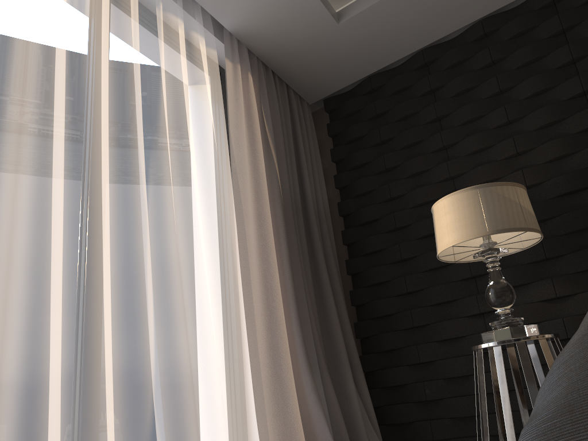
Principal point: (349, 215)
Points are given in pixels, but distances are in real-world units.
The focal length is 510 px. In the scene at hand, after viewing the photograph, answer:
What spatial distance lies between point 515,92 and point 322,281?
1.54 metres

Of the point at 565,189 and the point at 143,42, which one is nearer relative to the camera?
the point at 143,42

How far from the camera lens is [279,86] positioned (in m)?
3.31

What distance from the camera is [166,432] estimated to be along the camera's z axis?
1.82 m

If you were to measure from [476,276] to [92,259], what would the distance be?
6.24 ft

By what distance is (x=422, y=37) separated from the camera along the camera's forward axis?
313cm

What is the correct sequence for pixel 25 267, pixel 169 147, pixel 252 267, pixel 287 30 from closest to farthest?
pixel 25 267 → pixel 169 147 → pixel 252 267 → pixel 287 30

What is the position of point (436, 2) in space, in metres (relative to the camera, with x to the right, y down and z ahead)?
(0.49, -1.21, 2.86)

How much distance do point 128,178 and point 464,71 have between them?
2.06 metres

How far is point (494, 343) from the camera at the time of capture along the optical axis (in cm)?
196

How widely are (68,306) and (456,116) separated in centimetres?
226

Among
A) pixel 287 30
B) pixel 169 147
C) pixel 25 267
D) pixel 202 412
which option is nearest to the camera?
pixel 25 267

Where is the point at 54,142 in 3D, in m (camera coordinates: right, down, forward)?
(-0.94, -0.23, 1.61)

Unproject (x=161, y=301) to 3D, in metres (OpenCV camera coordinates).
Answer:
(-0.72, 0.33, 1.94)

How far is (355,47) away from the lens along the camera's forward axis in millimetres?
3147

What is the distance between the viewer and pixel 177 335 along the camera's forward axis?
192cm

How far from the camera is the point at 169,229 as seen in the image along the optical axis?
79.7 inches

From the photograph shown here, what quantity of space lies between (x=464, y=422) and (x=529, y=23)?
2220 millimetres

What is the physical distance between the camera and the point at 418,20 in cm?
299

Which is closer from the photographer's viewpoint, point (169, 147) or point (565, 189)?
point (169, 147)

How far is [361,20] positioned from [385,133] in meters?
0.71

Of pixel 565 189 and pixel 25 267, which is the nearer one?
pixel 25 267

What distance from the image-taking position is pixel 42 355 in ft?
4.59
